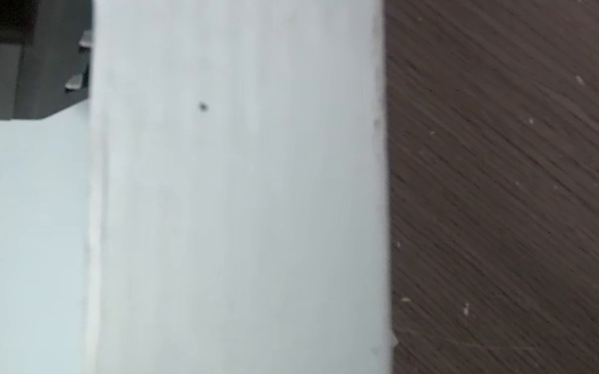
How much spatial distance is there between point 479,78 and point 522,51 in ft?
0.052

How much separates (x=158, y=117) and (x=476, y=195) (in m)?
0.132

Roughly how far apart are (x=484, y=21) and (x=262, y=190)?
137 millimetres

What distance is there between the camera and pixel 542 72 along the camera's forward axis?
6.77 inches

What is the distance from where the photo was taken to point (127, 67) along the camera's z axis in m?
0.059

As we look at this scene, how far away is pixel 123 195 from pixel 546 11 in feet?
0.527

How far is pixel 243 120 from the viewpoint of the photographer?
0.202ft

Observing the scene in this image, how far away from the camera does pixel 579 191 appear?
0.171 meters

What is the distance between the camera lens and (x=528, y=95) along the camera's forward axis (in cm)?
17.2

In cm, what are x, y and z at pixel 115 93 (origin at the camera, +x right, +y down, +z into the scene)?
(-2.2, -1.1, 5.9)

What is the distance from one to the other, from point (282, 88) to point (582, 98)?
0.143 meters

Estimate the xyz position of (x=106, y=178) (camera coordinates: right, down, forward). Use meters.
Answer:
(-0.023, -0.001, 0.059)

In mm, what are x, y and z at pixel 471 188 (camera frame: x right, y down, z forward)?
(53, 0, 170)

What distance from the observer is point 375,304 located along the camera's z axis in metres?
0.064

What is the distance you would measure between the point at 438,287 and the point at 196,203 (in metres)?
0.125

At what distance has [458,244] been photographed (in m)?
0.170

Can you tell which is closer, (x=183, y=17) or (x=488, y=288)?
(x=183, y=17)

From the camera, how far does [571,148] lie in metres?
0.172

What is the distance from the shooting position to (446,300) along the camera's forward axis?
0.555 feet

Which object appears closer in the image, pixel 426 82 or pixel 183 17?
pixel 183 17
